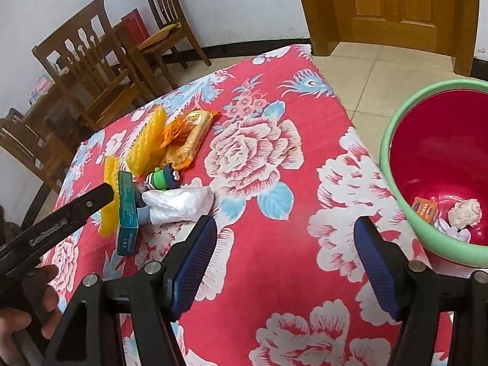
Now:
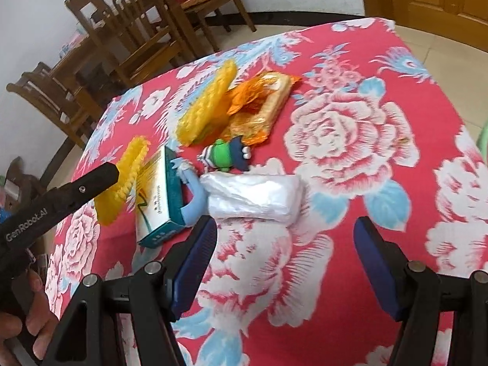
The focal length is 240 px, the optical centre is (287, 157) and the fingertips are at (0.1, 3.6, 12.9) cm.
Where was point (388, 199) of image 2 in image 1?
[276, 196]
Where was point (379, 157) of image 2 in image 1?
[271, 165]
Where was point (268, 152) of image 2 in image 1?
[193, 174]
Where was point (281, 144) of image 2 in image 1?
[202, 166]
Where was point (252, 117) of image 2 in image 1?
[179, 148]
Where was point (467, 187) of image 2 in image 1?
[349, 178]
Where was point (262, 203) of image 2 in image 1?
[180, 208]
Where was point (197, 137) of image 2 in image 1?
[142, 168]
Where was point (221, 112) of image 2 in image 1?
[156, 146]
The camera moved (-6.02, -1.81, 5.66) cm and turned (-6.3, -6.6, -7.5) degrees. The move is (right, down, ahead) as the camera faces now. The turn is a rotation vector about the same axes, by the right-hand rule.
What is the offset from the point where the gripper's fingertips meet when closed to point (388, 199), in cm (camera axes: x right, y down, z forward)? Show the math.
Same point in image 1: (276, 196)
Lens distortion: too large to triangulate
Depth: about 15.7 cm
Right of the camera: about 7.2 cm
Down from the camera: about 2.9 cm
Offset = (right, down, depth) - fingertips = (7.2, 2.9, 15.7) - (0.1, 3.6, 12.9) = (7.1, -0.7, 2.8) cm
Between the fingers? no
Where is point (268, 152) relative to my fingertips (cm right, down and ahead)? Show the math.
Same point in image 1: (193, 174)
Lens distortion: too large to triangulate
Depth: about 21.1 cm
Right of the camera = (x - centre x) * depth / focal length = (268 - 287) * 21.1 / 240 = -1.7 cm
Down from the camera = (y - centre y) * depth / focal length = (152 - 157) * 21.1 / 240 = -0.4 cm
Offset = (right, down, depth) - fingertips = (-1.7, -0.4, 21.1) - (0.1, 3.6, 12.9) = (-1.8, -4.0, 8.2) cm
Between the fingers? no
